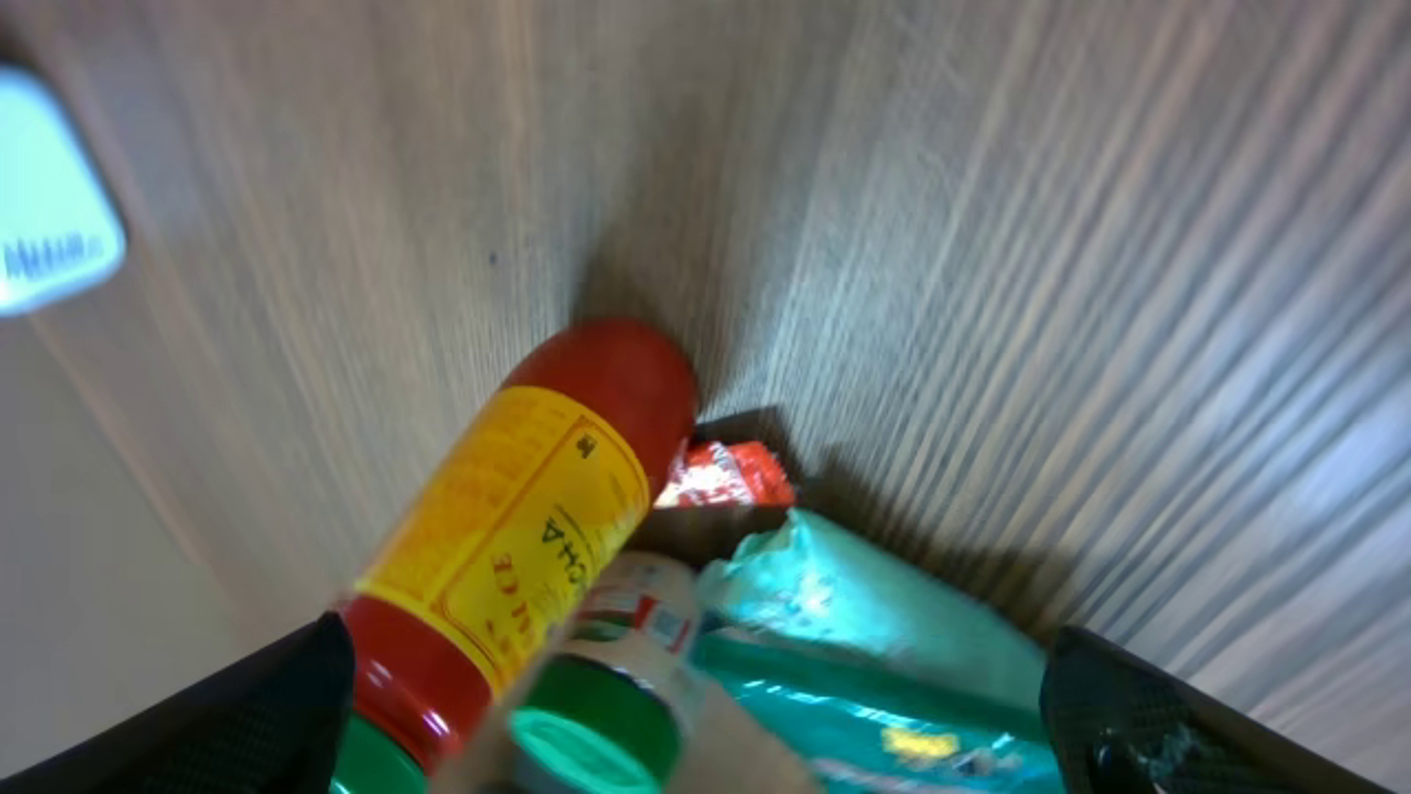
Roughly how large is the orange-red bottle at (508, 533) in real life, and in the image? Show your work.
Real span ≈ 13.4 cm
Edges: (367, 720), (660, 334)
Span in pixels = √((660 − 367)² + (720 − 334)²) = 485 px
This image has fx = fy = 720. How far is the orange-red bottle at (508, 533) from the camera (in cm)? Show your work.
Depth = focal length × real span ÷ span in pixels = 720 × 13.4 ÷ 485 = 19.9 cm
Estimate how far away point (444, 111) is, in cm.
22.2
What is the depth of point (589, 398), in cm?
20.5
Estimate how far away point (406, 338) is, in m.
0.299
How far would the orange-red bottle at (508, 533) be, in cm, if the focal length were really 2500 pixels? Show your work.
Depth = focal length × real span ÷ span in pixels = 2500 × 13.4 ÷ 485 = 69.1 cm
